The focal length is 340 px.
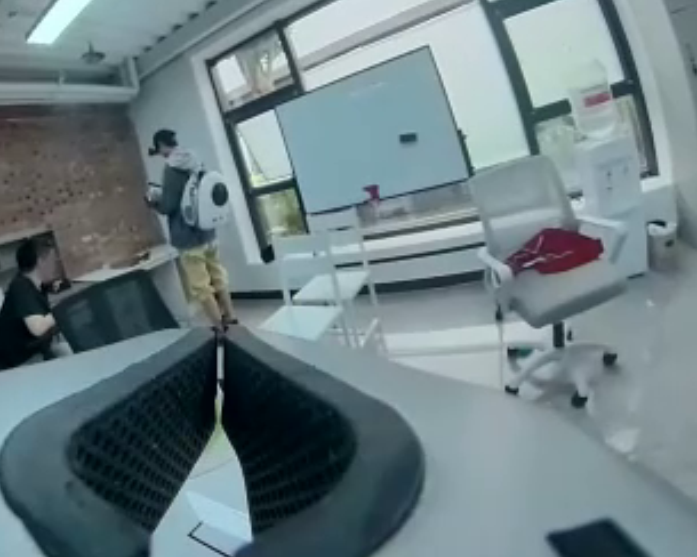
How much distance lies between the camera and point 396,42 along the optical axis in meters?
2.453

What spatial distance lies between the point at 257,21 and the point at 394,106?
1560mm

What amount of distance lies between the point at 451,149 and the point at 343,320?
121.2cm

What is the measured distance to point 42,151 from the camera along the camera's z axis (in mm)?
2137

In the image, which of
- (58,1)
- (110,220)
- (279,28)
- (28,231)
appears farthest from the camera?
(110,220)

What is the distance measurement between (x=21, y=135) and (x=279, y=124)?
2377 millimetres

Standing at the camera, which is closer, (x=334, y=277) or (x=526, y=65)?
(x=334, y=277)

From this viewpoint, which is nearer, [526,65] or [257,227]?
[526,65]

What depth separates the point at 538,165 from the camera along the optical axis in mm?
1574

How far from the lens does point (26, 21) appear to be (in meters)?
1.213

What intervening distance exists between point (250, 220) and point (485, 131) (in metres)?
2.286

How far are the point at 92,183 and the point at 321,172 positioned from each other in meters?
2.327

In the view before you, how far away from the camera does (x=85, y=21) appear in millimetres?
1593

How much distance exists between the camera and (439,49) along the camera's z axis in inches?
94.16

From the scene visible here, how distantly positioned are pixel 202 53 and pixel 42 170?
6.463 ft

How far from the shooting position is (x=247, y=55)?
2771 mm

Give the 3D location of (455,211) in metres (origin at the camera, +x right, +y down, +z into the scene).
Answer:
(0.880, -0.506, 2.913)

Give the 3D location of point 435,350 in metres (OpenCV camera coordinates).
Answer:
(0.495, 0.411, 2.144)

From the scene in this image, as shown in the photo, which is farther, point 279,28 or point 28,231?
point 279,28

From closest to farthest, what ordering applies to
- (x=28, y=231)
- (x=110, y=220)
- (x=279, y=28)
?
(x=28, y=231), (x=279, y=28), (x=110, y=220)

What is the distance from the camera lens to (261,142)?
3.143 meters

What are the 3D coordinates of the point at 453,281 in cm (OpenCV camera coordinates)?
(78.6, 4.2, 279.2)

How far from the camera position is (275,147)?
3125 millimetres
